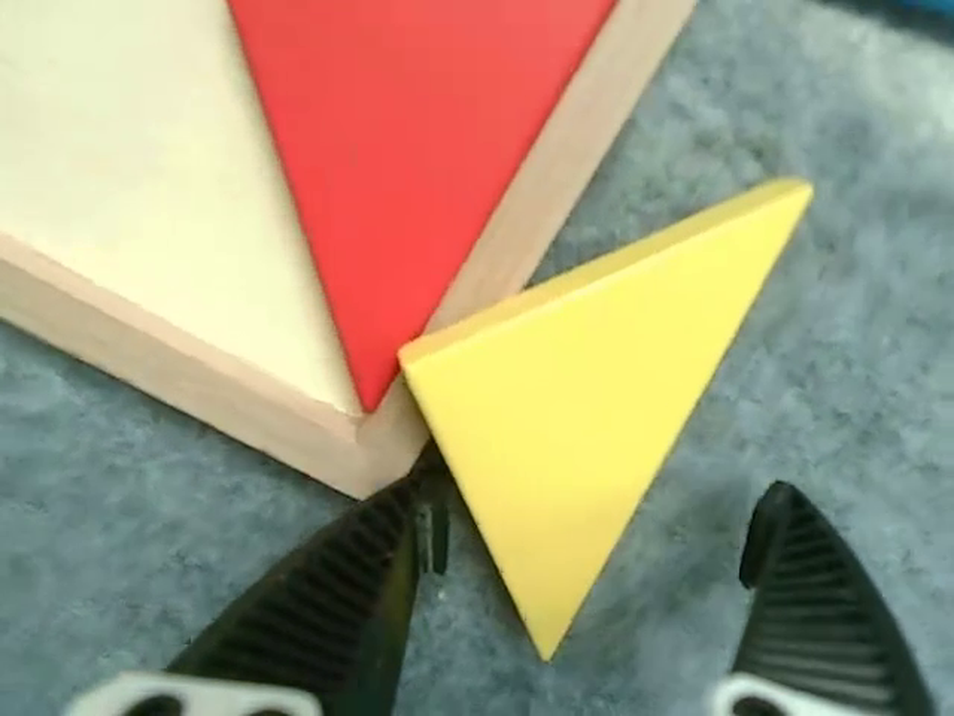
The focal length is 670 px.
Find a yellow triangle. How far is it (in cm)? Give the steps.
Location: (558, 396)
Endpoints: (483, 312), (682, 425)
Apparent size = sqrt((682 - 483)**2 + (425 - 312)**2) = 229 px
True size ~ 3.8 cm
Distance = focal length * true size / apparent size = 670 * 3.8 / 229 = 11.1 cm
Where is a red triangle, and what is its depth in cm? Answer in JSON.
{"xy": [409, 108], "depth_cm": 9.8}
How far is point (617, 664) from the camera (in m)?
0.14
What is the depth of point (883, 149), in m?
0.11
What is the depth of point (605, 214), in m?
0.11
